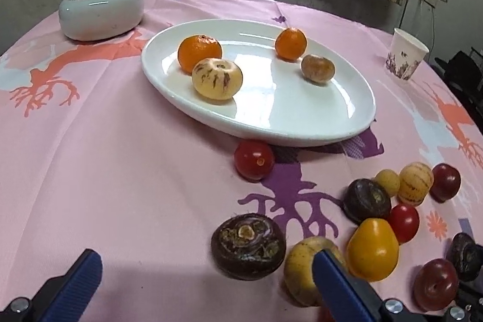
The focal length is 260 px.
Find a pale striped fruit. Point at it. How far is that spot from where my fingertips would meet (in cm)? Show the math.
Where the fingertips would meet: at (205, 244), depth ≈ 13.1 cm
Pale striped fruit: at (217, 79), depth ≈ 21.1 cm
Ahead = object depth - fingertip depth = 21.1 - 13.1 = 8.0 cm
Right of the fingertips ≈ 1.0 cm
Down from the fingertips ≈ -11.7 cm
Total distance = √(ahead² + right² + down²) = √(8.0² + 1.0² + (-11.7)²) = 14.2 cm
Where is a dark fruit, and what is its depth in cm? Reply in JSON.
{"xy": [249, 247], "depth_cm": 13.9}
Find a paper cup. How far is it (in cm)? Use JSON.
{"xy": [406, 55], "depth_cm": 30.0}
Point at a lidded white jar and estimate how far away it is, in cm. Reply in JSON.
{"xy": [100, 13], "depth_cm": 29.0}
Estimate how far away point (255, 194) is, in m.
0.186
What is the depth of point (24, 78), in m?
0.256
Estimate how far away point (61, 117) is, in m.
0.216
